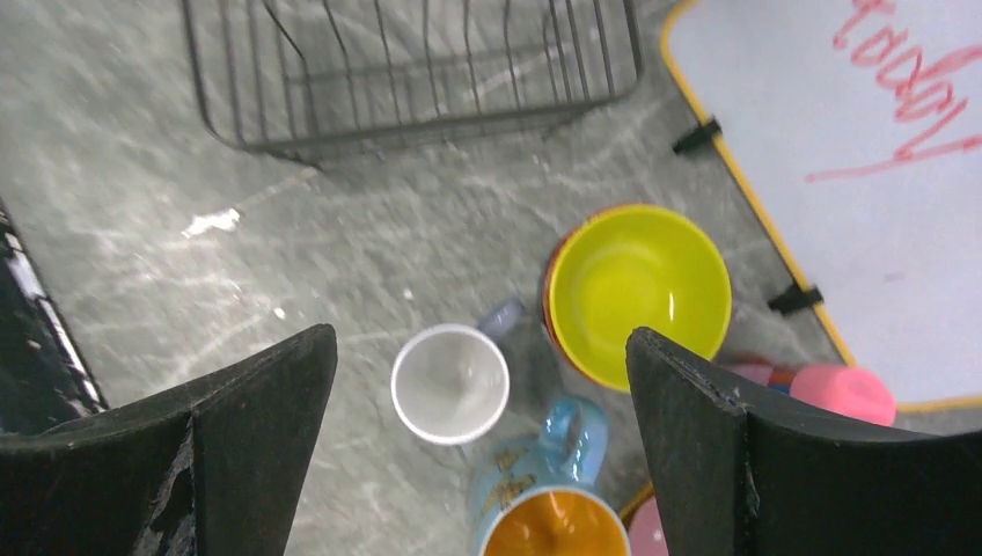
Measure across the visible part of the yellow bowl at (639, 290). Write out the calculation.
Actual span ≈ 11.7 cm
Opposite edges: (546, 328), (722, 259)
Span in pixels = √((722 - 546)² + (328 - 259)²) = 189 px
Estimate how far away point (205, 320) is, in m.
0.366
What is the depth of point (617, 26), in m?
0.414
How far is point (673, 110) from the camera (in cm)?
41.3
